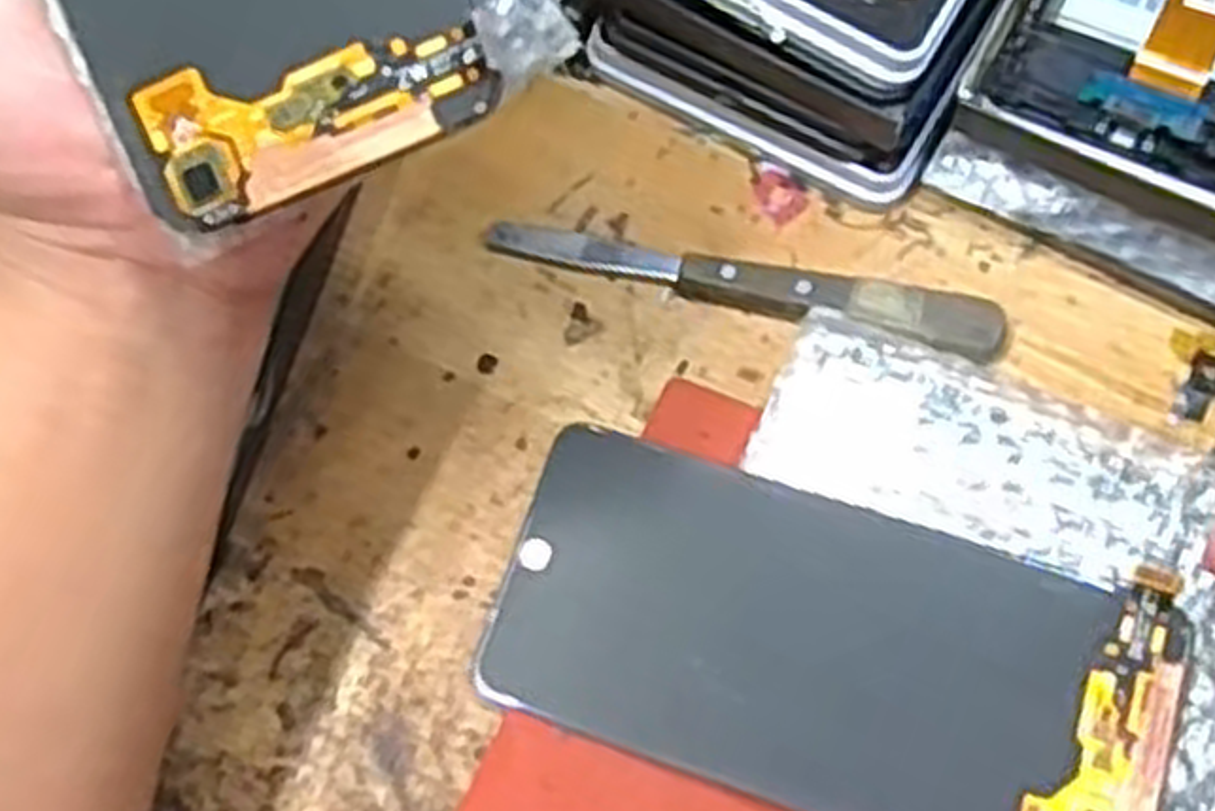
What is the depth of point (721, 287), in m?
0.37
